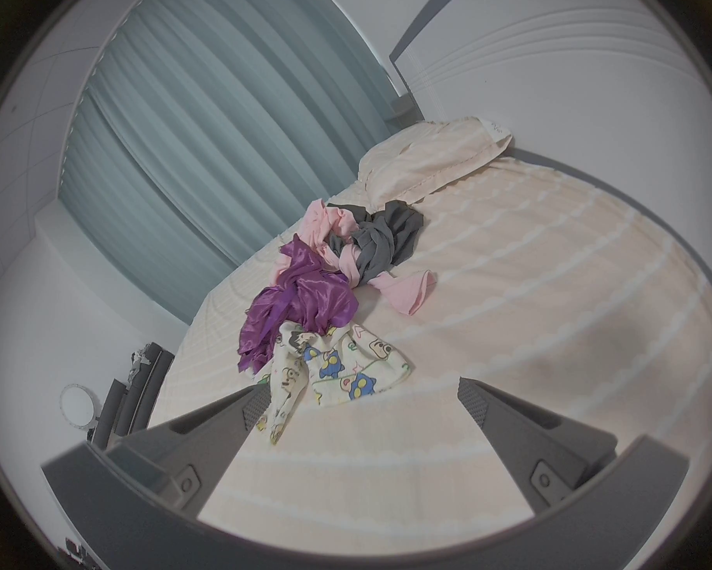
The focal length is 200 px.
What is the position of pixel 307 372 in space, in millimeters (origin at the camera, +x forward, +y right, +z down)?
(331, -85, 153)

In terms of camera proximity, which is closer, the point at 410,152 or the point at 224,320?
the point at 410,152

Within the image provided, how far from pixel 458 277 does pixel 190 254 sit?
83.24 inches

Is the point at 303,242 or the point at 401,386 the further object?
the point at 303,242

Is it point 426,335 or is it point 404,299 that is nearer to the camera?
point 426,335

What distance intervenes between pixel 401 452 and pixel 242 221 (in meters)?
1.667

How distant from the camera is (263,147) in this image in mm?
1065

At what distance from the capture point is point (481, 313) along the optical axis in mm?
232

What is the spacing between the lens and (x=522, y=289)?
0.215m

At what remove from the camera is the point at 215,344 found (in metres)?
0.678

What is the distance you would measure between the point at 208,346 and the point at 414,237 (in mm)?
873

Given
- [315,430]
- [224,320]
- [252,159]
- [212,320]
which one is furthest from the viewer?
[252,159]

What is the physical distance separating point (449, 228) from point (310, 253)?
0.918 ft

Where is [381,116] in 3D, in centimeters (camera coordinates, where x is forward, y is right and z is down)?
(106.1, 16.3, -109.3)

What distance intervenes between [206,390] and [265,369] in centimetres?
38.7

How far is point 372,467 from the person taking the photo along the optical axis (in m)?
0.179

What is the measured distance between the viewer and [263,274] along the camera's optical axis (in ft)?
2.706

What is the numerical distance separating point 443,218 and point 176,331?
3117 mm

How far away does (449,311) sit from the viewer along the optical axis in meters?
0.262

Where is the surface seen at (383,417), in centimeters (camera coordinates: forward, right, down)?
(21.6, 3.3, 16.0)

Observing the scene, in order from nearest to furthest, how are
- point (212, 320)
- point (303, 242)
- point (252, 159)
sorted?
1. point (303, 242)
2. point (212, 320)
3. point (252, 159)

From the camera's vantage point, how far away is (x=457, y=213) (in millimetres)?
376

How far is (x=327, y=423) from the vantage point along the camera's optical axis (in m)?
0.247
